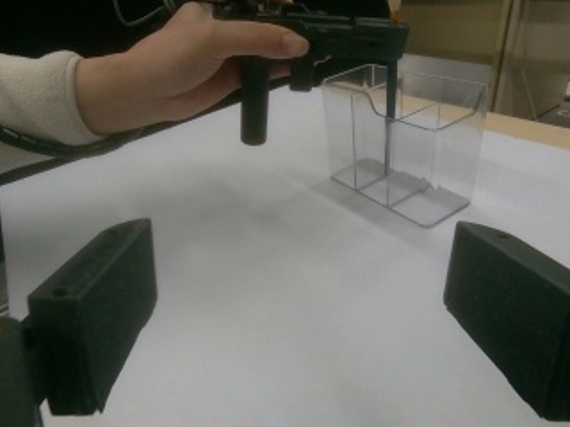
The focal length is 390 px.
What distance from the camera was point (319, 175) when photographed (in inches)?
16.25

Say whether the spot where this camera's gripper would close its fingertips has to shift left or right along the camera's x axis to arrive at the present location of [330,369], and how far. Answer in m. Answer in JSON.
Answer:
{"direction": "right", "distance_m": 0.023}

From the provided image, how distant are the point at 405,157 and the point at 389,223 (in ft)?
0.193

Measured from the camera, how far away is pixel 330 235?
325mm

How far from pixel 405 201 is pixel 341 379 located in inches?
6.33

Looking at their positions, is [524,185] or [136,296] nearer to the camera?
[136,296]

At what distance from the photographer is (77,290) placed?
6.0 centimetres

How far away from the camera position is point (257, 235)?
1.109 ft

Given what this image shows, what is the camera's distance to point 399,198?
1.069 feet

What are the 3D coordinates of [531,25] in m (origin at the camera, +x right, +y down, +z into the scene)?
(0.874, -0.668, 1.414)

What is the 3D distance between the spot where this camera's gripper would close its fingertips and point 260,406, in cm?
13.9

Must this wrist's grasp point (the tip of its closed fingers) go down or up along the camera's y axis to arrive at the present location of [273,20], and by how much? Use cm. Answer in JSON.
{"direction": "up", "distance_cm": 14.6}

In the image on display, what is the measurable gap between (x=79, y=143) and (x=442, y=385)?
0.996 ft

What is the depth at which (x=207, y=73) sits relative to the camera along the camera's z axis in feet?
0.888

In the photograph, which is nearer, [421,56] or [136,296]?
[136,296]

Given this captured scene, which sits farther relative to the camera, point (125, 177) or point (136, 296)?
point (125, 177)

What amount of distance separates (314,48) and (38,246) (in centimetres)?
31.5

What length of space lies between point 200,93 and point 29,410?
0.292m

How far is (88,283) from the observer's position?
62 millimetres

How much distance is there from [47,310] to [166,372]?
197 millimetres

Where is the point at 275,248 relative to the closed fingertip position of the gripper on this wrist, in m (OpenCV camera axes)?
(-0.011, 0.022, 0.208)

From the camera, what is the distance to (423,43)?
174.2 centimetres

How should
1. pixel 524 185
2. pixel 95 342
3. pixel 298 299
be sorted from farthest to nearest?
pixel 524 185 → pixel 298 299 → pixel 95 342

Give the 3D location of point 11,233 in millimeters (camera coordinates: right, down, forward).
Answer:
(-287, 22, 389)

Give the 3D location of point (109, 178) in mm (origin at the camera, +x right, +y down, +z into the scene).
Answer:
(-217, -43, 466)

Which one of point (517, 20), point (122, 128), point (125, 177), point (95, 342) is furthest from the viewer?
point (517, 20)

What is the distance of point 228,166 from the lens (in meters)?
0.454
